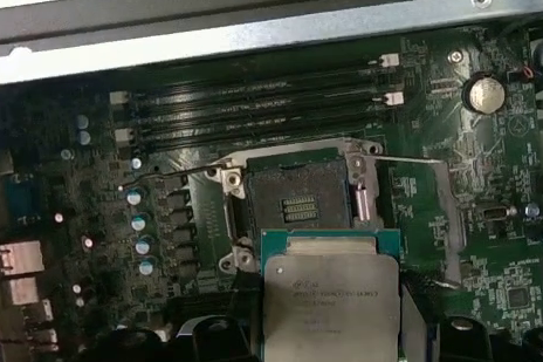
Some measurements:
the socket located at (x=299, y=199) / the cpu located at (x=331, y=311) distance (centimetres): 12.5
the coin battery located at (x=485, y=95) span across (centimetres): 2.4
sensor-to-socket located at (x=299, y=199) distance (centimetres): 27.1
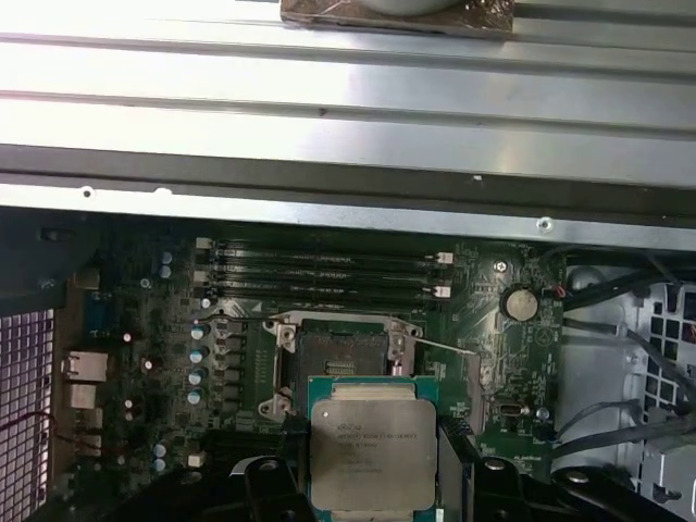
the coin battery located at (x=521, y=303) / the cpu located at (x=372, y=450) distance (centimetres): 17.1
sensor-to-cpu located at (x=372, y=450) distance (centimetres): 14.9
